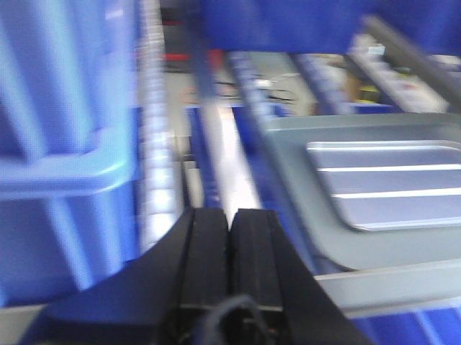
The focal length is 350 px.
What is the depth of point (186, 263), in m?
0.082
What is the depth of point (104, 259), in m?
0.281
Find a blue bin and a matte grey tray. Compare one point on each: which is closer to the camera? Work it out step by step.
Blue bin: at (268, 25), depth ≈ 69.6 cm
Matte grey tray: at (394, 145), depth ≈ 50.7 cm
Compare the depths: 50.7 < 69.6
Closer: matte grey tray
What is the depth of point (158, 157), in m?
0.467
